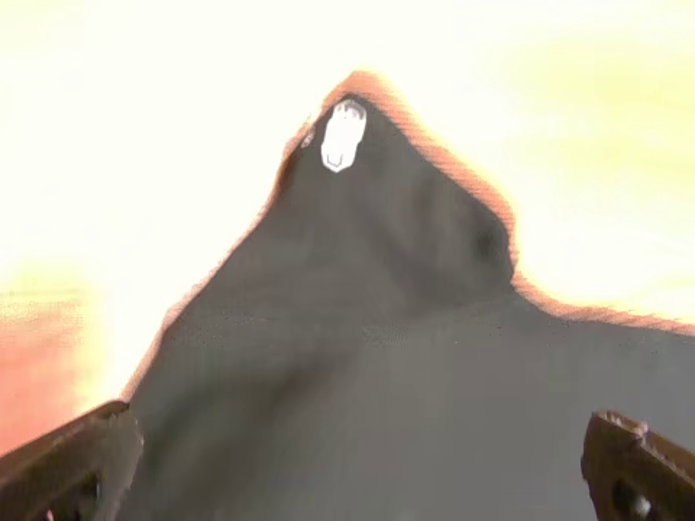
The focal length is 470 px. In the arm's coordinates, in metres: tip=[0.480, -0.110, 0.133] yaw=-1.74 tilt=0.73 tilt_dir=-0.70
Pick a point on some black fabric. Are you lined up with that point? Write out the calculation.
Black fabric: pixel (367, 391)
Spot straight below the gripper: (237, 374)
Offset right in the image: about 0.067 m
Offset up in the image: about -0.010 m
Image right, in the arm's axes = (cos(yaw), sin(yaw)) = (cos(-1.74), sin(-1.74)) = (-0.168, -0.986)
Image up, in the arm's axes = (-sin(yaw), cos(yaw)) = (0.986, -0.168)
Move = offset right * image right + offset up * image up = 0.067 * (-0.168, -0.986) + (-0.010) * (0.986, -0.168) = (-0.021, -0.064) m
Goal = tip + move = (0.480, -0.110) + (-0.021, -0.064) = (0.459, -0.174) m
Distance to move = sqrt((-0.021)^2 + (-0.064)^2) = 0.067 m
Lined up (within 0.02 m)? 0.067 >= 0.02, so no
